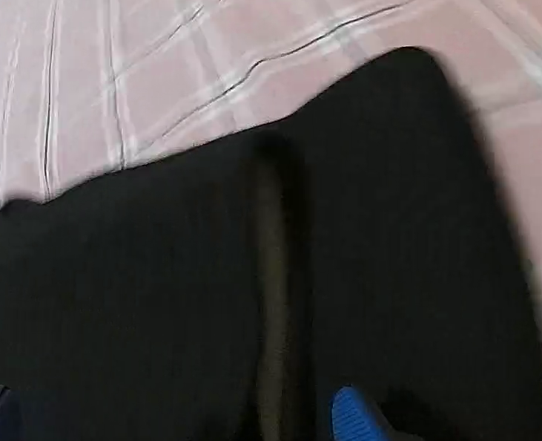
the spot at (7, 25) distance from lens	541 millimetres
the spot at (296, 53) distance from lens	238 millimetres
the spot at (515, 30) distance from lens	179 millimetres
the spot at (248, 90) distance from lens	246 millimetres
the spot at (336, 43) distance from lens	227 millimetres
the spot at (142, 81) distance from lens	304 millimetres
